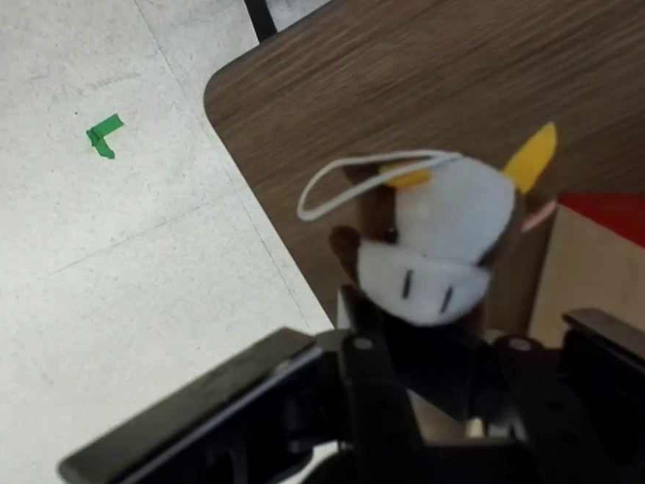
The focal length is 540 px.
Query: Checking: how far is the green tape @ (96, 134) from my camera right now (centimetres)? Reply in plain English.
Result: 98 centimeters from the camera.
